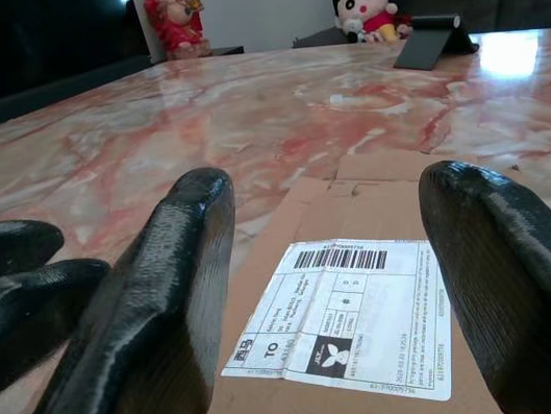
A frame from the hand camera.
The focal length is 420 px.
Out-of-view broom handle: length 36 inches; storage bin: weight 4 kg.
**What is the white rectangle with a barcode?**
A shipping label

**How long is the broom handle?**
The broom handle is 36 inches long.

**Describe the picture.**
Black gripper fingers hover over a brown cardboard package with a shipping label on a glossy marbled table, with plush toys and dark objects in the background.

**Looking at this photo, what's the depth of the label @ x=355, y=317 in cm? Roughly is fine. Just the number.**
20

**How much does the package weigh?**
I can't tell the package's weight from the photo.

